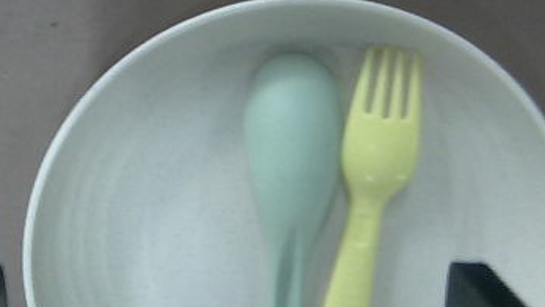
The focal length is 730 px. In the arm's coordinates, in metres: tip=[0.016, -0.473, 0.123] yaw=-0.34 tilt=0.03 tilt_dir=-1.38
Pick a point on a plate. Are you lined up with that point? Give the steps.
Plate: pixel (144, 245)
Where the gripper would land: (204, 128)
Error right in the picture ≈ -0.024 m
Error up in the picture ≈ -0.046 m
Picture right, in the arm's axes = (cos(yaw), sin(yaw)) = (cos(-0.34), sin(-0.34)) = (0.943, -0.333)
Picture up, in the arm's axes = (-sin(yaw), cos(yaw)) = (0.333, 0.943)
Move = error right × picture right + error up × picture up = -0.024 × (0.943, -0.333) + (-0.046) × (0.333, 0.943) = (-0.038, -0.035) m
Goal = tip + move = (0.016, -0.473) + (-0.038, -0.035) = (-0.022, -0.508) m
Length of the move = √((-0.038)² + (-0.035)²) = 0.052 m
Lined up (within 0.02 m)? 0.052 ≥ 0.02, so no
